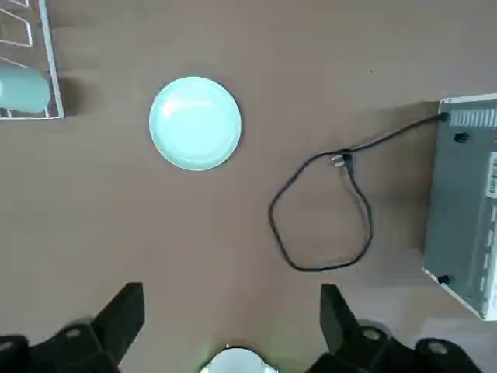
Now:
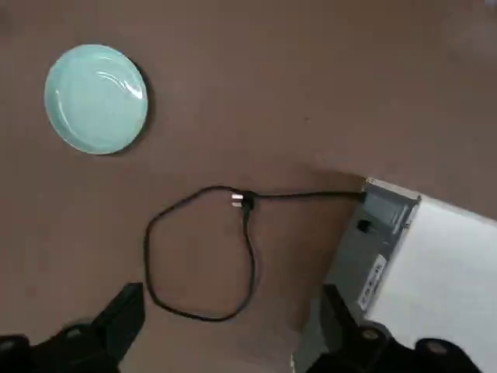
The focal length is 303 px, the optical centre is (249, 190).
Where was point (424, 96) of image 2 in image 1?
[468, 11]
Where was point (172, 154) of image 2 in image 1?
[270, 143]
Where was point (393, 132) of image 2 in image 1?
[449, 53]
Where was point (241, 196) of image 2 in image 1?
[341, 156]
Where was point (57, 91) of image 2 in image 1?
[160, 127]
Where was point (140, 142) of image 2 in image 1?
[240, 144]
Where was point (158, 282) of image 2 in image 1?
[292, 252]
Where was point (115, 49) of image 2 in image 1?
[194, 76]
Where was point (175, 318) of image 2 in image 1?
[315, 275]
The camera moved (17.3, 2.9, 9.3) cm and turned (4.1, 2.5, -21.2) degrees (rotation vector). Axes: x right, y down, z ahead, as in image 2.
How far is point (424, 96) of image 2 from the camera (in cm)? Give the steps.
Match in image 1: (468, 11)
Lens distortion: small
With the camera's turn undone = (468, 11) rotated by (-4.1, -2.5, 21.2) degrees = (485, 126)
Parallax in x = 485 − 424 = 61 px
Pixels from centre = 485 − 249 = 236 px
Depth = (focal length × move right − pixels from centre × move ahead) / parallax = (303 × 17.3 − 236 × 9.3) / 61 = (5241.9 − 2194.8) / 61 = 3047.1 / 61 = 50.0 cm
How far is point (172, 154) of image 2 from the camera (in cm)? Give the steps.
Match in image 1: (270, 143)
Lens distortion: small
With the camera's turn undone = (270, 143) rotated by (-4.1, -2.5, 21.2) degrees = (268, 173)
Parallax in x = 268 − 172 = 96 px
Pixels from centre = 268 − 249 = 19 px
Depth = (focal length × move right − pixels from centre × move ahead) / parallax = (303 × 17.3 − 19 × 9.3) / 96 = (5241.9 − 176.7) / 96 = 5065.2 / 96 = 52.8 cm
